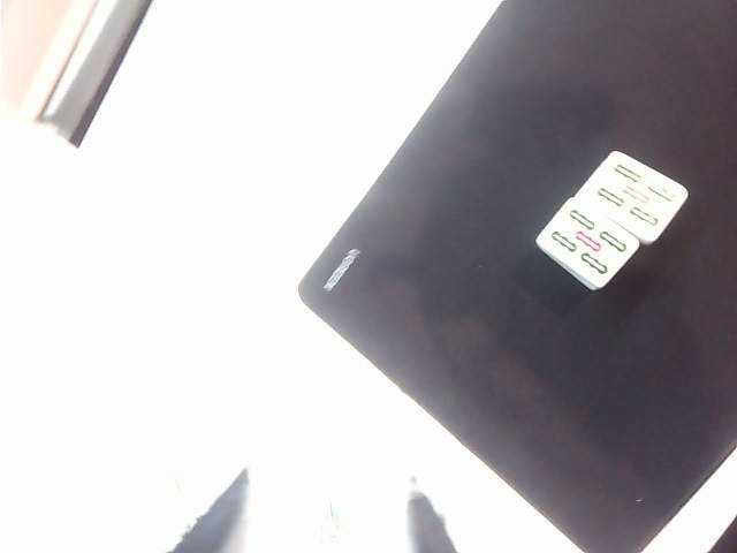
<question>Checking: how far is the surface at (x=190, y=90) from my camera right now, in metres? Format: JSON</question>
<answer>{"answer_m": 0.440}</answer>
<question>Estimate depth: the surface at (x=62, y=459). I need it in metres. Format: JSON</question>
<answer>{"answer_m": 0.449}</answer>
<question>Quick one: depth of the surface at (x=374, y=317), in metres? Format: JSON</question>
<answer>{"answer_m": 0.376}</answer>
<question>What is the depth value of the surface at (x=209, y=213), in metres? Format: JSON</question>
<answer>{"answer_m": 0.426}</answer>
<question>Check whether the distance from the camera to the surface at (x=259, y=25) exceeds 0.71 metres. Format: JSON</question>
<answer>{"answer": false}</answer>
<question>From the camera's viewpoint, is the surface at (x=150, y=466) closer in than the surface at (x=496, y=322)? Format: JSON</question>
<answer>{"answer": false}</answer>
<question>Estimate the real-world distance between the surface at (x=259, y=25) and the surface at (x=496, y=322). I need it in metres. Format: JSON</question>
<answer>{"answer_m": 0.301}</answer>
